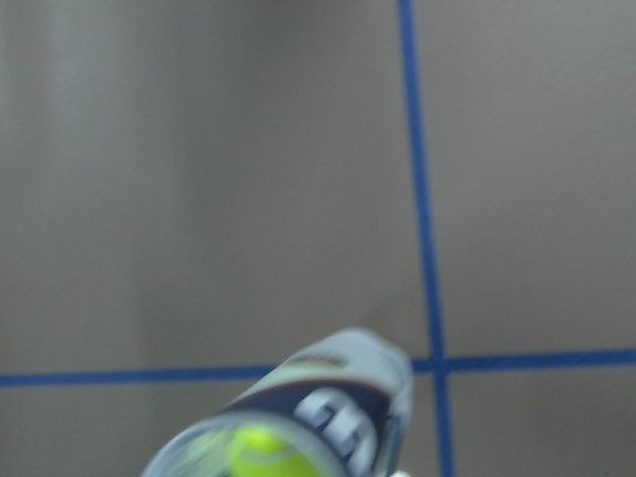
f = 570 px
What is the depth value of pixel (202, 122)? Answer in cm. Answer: 35.3 cm or so.
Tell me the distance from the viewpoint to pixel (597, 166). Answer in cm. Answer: Roughly 34.4 cm.
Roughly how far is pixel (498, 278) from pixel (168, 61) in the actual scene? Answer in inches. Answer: 9.7 in
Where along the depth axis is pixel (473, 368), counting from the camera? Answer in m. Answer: 0.332 m.
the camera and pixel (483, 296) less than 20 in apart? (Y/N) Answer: Y
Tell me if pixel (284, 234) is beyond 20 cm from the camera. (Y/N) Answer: Y
